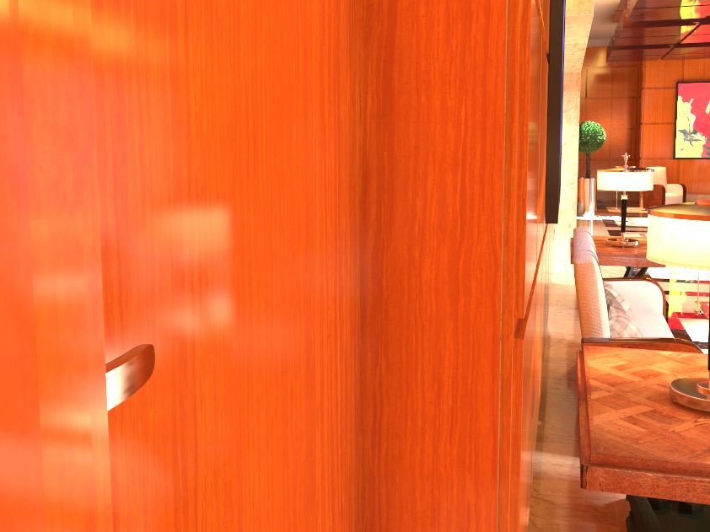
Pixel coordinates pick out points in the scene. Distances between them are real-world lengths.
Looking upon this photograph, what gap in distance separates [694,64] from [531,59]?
17180 mm

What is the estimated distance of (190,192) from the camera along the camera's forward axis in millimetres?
938

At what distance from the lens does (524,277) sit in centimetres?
173

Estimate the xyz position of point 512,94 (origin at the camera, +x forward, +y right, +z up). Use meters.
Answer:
(1.63, 0.34, 0.37)

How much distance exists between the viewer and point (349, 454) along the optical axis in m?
1.73

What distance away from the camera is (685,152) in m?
17.1

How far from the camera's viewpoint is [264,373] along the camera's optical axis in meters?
1.20

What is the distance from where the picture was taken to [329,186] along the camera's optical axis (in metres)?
1.50

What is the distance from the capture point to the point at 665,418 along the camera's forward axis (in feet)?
8.12

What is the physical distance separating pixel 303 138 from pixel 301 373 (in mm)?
429

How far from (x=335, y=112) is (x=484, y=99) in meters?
0.34

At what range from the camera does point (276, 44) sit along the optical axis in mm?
1191

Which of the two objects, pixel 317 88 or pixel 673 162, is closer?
pixel 317 88

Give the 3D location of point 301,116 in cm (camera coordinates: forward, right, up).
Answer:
(132, -10, 27)

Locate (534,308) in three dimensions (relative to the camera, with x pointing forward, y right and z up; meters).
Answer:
(2.39, 0.57, -0.13)

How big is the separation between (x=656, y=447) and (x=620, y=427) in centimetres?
17

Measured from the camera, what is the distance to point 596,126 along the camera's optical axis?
49.9 ft

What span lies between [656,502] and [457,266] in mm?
1795

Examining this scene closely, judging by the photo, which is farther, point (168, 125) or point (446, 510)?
point (446, 510)

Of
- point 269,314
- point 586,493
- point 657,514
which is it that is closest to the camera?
point 269,314

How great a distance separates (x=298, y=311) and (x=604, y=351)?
7.36 ft

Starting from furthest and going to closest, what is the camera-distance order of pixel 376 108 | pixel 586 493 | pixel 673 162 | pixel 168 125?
pixel 673 162 > pixel 586 493 > pixel 376 108 > pixel 168 125

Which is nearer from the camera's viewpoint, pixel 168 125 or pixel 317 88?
pixel 168 125
